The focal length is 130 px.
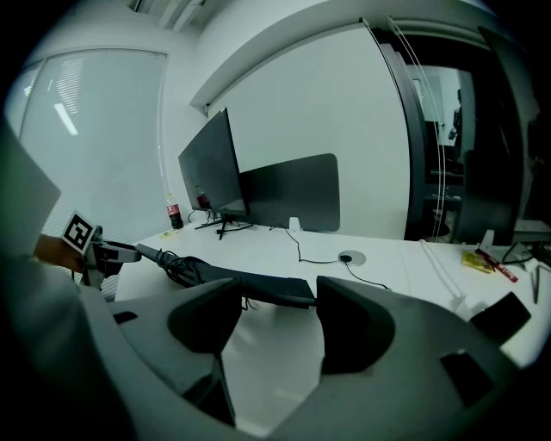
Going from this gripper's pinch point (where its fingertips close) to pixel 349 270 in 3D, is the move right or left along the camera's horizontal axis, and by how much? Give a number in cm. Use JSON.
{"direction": "right", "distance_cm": 16.1}

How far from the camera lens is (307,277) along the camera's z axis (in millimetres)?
251

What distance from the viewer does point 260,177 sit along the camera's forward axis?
49.5 centimetres

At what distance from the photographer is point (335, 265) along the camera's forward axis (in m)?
0.269

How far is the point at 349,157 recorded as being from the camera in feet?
1.547

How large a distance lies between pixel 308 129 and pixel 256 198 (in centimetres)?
40.0

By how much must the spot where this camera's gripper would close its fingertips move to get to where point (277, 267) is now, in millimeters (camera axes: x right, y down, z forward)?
(9, 69, 193)

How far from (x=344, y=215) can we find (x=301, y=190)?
28.0cm

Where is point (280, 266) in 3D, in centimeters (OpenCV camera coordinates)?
(0.8, 12.0, 30.0)

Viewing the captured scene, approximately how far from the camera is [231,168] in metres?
0.402

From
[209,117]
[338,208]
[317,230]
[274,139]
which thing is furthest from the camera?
[209,117]

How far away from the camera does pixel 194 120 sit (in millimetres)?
868

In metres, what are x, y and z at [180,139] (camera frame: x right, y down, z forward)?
(-0.778, -0.616, 0.818)

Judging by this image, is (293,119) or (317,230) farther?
(293,119)

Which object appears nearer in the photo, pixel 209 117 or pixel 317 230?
pixel 317 230

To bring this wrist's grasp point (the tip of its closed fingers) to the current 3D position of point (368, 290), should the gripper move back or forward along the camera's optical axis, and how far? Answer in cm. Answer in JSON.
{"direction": "back", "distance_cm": 4.9}

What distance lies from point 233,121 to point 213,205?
0.643 metres

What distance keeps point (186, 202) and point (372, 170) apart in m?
1.205

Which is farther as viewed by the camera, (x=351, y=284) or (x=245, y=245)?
(x=245, y=245)

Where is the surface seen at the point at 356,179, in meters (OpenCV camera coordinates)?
(0.332, -0.153, 0.482)

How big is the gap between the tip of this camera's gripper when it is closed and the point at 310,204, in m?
0.337

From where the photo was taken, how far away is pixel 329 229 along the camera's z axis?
1.306 ft

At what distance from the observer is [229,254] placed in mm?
386

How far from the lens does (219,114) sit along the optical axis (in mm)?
339

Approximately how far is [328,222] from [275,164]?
0.266 meters

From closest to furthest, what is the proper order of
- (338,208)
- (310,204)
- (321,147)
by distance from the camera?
1. (338,208)
2. (310,204)
3. (321,147)

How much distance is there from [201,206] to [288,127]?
2.058 feet
